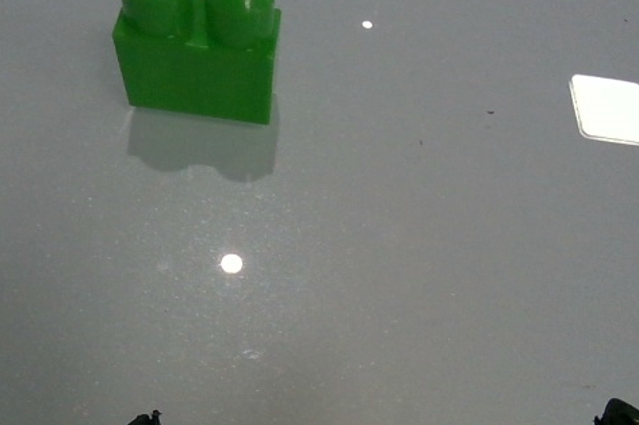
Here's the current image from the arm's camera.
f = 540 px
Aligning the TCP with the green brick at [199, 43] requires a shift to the left.
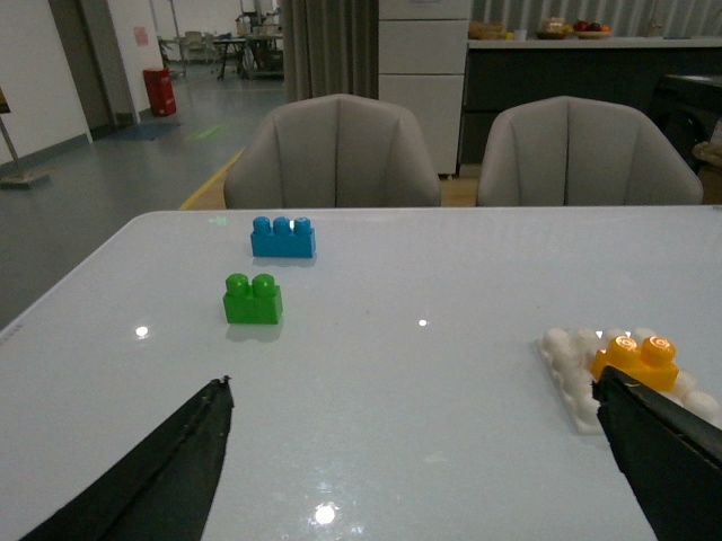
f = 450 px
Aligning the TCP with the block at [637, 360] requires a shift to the right.
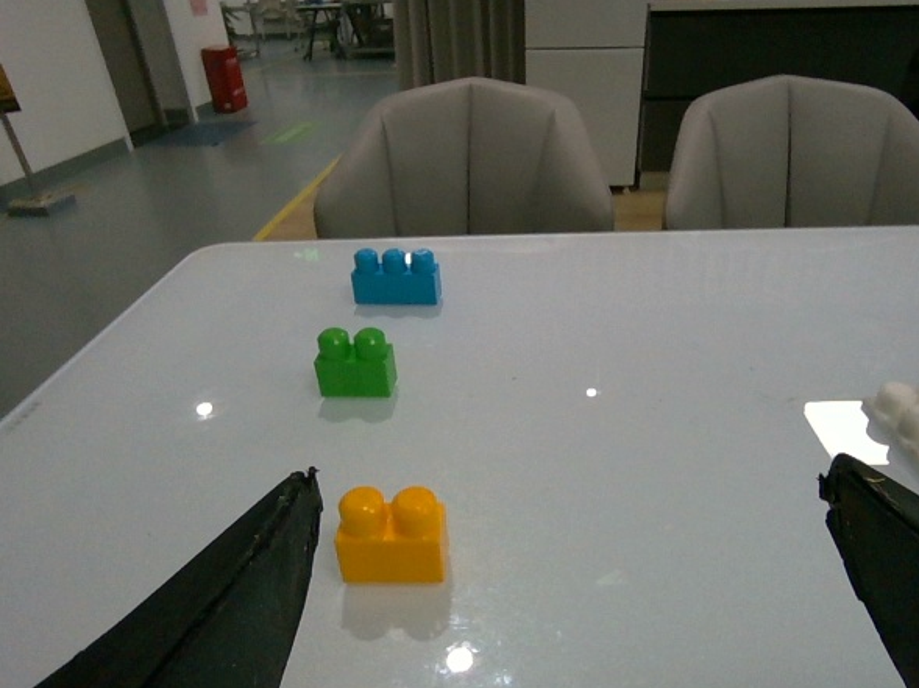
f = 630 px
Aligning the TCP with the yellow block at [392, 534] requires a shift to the left.
